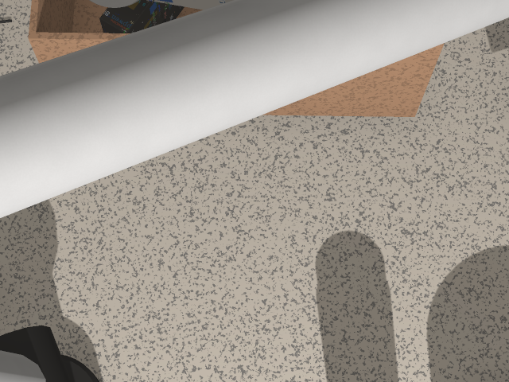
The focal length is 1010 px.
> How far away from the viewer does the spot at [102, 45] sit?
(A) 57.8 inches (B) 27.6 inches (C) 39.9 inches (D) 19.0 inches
(D)
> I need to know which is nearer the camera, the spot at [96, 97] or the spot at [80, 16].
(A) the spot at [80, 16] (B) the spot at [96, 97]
(B)
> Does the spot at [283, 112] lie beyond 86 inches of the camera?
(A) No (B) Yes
(A)
